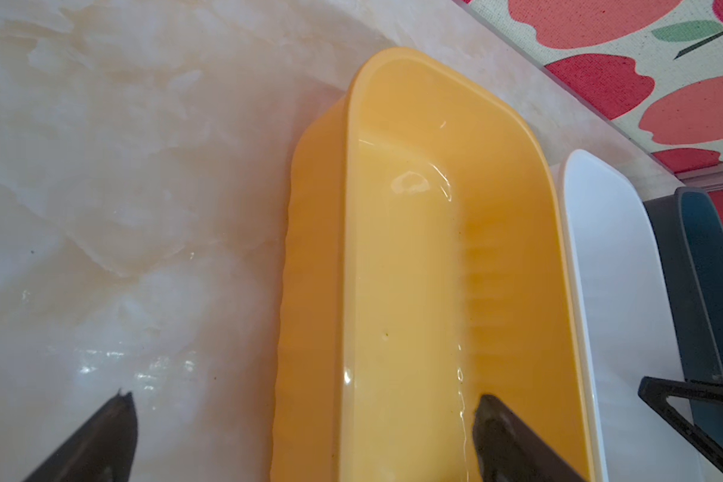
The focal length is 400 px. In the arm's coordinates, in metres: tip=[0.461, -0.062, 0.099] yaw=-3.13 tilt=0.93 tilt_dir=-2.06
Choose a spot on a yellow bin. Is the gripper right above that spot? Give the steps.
Yellow bin: at (426, 298)
Spot straight below the gripper: (183, 377)
Gap right in the image: about 0.148 m
Gap up in the image: about 0.032 m
Image right, in the arm's axes = (cos(yaw), sin(yaw)) = (cos(-3.13), sin(-3.13)) = (-1.000, -0.012)
Image up, in the arm's axes = (-sin(yaw), cos(yaw)) = (0.012, -1.000)
Move = gap right * image right + gap up * image up = 0.148 * (-1.000, -0.012) + 0.032 * (0.012, -1.000) = (-0.148, -0.034) m
Target = tip + move = (0.461, -0.062) + (-0.148, -0.034) = (0.313, -0.096) m
Distance to move = sqrt((-0.148)^2 + (-0.034)^2) = 0.152 m
Lined up (within 0.02 m)? 0.152 >= 0.02, so no
